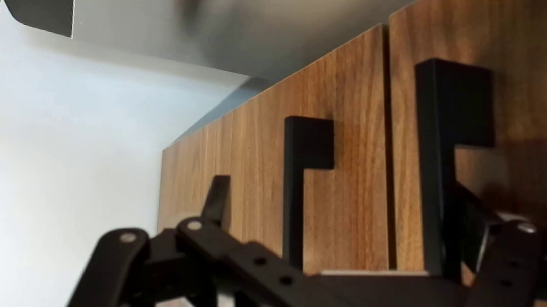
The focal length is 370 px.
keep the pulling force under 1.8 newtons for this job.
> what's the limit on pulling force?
the pulling force should stay under 1.8 newtons.
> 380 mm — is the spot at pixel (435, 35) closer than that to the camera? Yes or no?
Yes.
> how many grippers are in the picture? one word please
one
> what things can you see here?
some wood-grain cabinet fronts with handles, a pale wall, a smooth grey surface and parts of a black gripper.
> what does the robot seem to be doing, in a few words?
reaching for a cabinet handle
